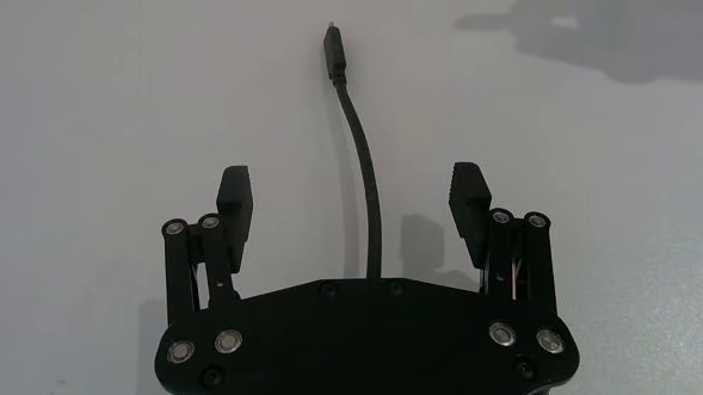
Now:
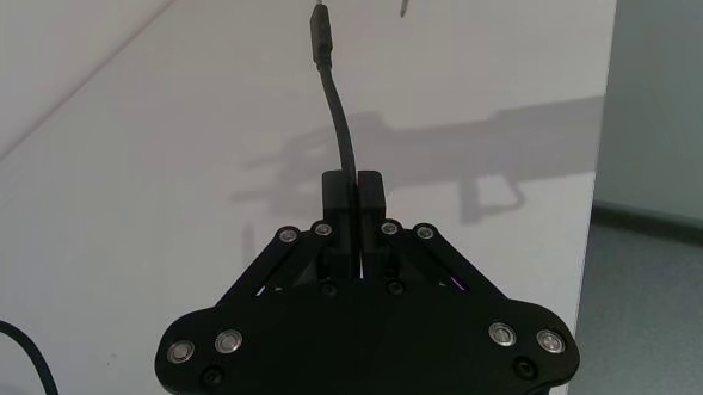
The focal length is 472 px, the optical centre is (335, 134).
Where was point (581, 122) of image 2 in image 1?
out of view
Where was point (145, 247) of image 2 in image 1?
[128, 184]
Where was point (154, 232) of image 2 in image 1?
[143, 161]
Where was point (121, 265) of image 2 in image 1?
[92, 208]
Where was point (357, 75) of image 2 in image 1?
out of view
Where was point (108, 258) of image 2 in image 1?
[74, 194]
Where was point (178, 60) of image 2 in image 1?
out of view
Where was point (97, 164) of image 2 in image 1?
[70, 50]
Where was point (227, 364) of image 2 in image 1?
on the gripper
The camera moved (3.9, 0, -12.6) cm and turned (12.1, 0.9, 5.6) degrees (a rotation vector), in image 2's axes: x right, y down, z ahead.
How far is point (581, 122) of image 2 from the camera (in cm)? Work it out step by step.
Match in image 1: out of view, so can't triangulate
Depth by eye ≈ 36.0 cm
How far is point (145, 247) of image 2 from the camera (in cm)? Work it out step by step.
Match in image 1: (128, 184)
Lens distortion: small
Without the rotation = (128, 184) rotated by (-12.1, -0.9, -5.6) degrees = (119, 311)
Shift in y = 311 - 247 = 64 px
Pixels from centre = 311 - 134 = 177 px
Depth = (focal length * move down - pixels from centre * move ahead) / shift = (472 * 0 - 177 * (-12.6)) / 64 = (0 - (-2230.2)) / 64 = 2230.2 / 64 = 34.8 cm
